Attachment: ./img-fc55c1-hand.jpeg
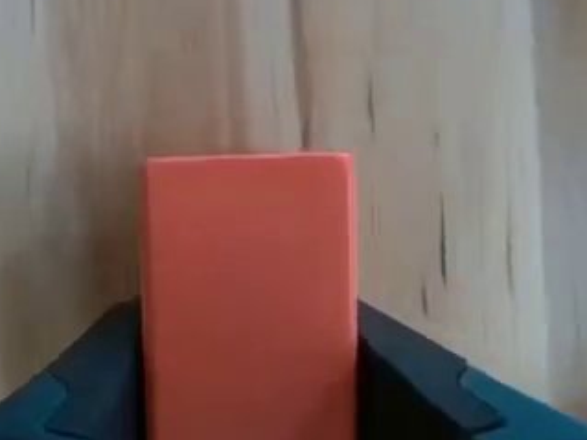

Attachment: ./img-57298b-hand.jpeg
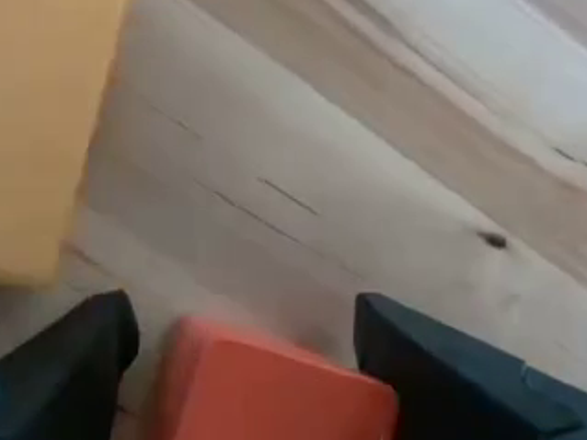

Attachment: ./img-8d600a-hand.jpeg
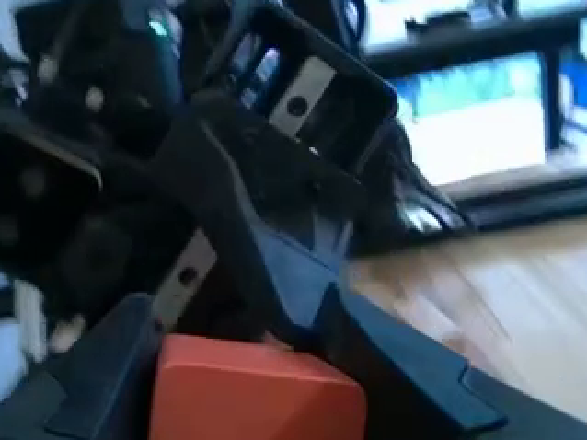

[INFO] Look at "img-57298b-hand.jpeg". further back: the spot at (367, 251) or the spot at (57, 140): the spot at (367, 251)
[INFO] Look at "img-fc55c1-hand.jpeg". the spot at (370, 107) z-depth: 10.8 centimeters
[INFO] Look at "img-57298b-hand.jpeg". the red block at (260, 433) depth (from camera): 8.0 centimeters
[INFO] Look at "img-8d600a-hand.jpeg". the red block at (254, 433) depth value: 7.8 centimeters
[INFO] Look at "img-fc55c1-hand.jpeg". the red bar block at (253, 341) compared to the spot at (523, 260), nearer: the red bar block at (253, 341)
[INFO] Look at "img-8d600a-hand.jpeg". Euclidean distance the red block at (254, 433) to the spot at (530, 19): 99.5 centimeters
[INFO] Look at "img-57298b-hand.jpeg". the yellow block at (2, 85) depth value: 8.1 centimeters
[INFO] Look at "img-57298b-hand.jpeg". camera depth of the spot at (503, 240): 12.6 centimeters
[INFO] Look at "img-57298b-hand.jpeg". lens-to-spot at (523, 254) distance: 12.8 centimeters
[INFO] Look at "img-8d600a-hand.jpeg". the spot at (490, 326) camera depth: 51.4 centimeters
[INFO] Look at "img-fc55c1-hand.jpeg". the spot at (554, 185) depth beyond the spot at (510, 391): 4.5 centimeters
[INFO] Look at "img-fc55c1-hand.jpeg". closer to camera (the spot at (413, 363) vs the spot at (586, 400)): the spot at (413, 363)
